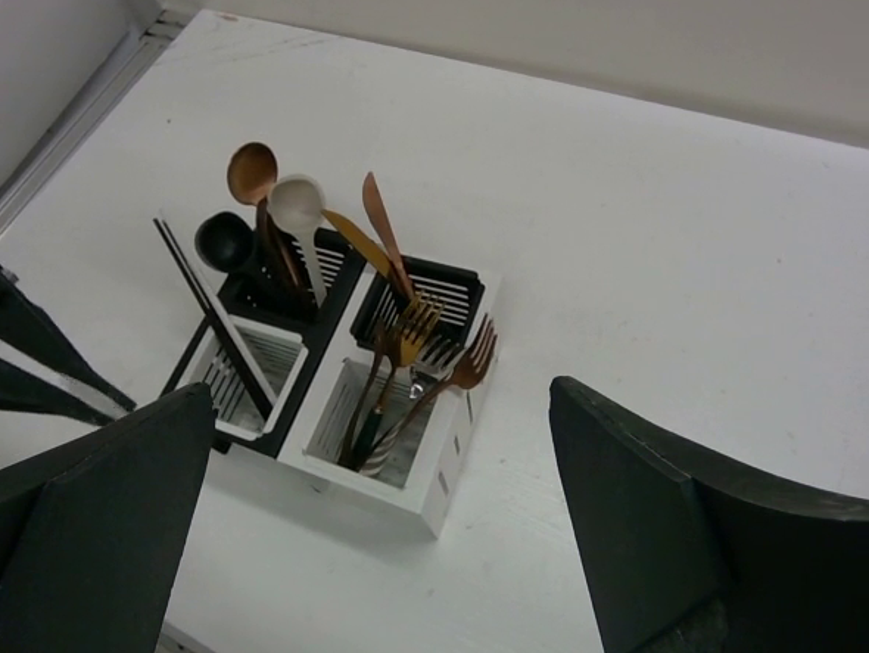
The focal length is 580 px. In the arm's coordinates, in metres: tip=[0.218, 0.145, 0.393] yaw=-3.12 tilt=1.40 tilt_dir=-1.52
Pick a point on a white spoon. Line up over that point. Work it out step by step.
White spoon: pixel (298, 199)
Where the gripper would land: (457, 573)
Gap right in the image ≈ -0.105 m
Gap up in the image ≈ 0.255 m
Image right, in the arm's axes = (cos(yaw), sin(yaw)) = (cos(-3.12), sin(-3.12)) = (-1.000, -0.022)
Image up, in the arm's axes = (-sin(yaw), cos(yaw)) = (0.022, -1.000)
Move = gap right · image right + gap up · image up = -0.105 · (-1.000, -0.022) + 0.255 · (0.022, -1.000) = (0.111, -0.253) m
New position = tip + move = (0.218, 0.145) + (0.111, -0.253) = (0.329, -0.108) m
Distance to move = √(0.111² + (-0.253)²) = 0.276 m
Lined up to begin with (within 0.02 m)? 0.276 ≥ 0.02, so no
